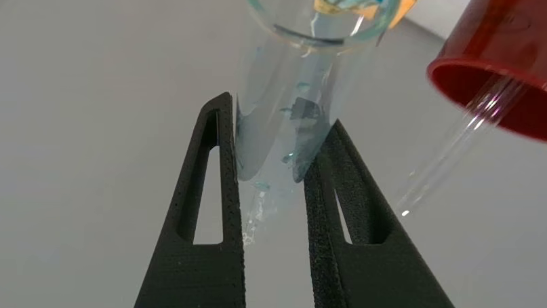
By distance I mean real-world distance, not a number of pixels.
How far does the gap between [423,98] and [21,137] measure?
377 mm

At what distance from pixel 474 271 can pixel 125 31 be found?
1.263 feet

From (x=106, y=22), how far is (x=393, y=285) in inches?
15.54

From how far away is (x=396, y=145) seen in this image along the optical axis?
40.9 cm

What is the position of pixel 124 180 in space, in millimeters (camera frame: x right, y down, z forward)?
(-140, 25, 399)

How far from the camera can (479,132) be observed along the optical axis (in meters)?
0.411

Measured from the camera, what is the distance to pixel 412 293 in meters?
0.075

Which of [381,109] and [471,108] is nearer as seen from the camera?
[471,108]

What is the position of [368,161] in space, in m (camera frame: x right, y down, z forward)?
(0.085, 0.006, 0.408)

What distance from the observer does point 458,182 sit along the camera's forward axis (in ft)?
1.349

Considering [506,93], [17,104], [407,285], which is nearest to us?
[407,285]

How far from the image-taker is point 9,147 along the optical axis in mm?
393

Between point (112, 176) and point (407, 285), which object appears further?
point (112, 176)

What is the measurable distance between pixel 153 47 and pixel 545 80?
31.6 centimetres

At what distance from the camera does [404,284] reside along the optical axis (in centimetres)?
7.7

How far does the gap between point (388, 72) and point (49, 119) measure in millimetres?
319

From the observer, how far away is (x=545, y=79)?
0.608 ft

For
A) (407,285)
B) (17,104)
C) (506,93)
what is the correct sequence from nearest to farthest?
(407,285), (506,93), (17,104)

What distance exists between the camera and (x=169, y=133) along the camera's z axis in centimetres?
40.0

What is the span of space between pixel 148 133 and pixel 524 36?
30.5cm

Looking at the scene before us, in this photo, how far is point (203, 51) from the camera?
0.400 m

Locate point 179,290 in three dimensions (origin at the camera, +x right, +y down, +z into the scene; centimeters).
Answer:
(-1.6, 2.3, 7.4)
